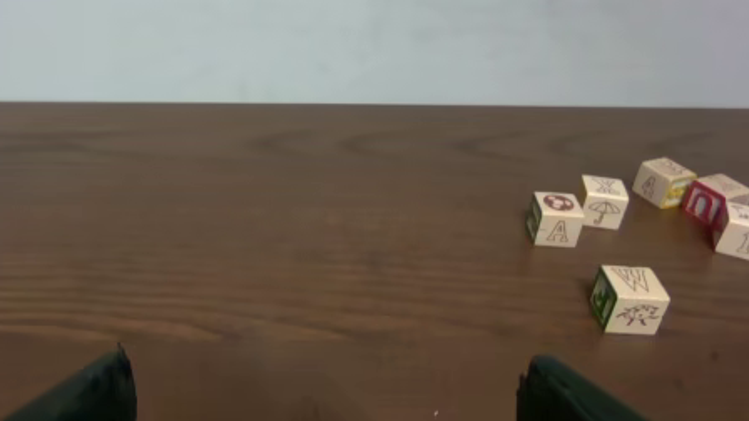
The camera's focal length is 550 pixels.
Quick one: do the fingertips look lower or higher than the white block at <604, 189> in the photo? Lower
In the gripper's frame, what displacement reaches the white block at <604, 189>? Right by 8.4 inches, down by 4.4 inches and forward by 12.0 inches
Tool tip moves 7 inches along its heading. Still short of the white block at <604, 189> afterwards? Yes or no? Yes
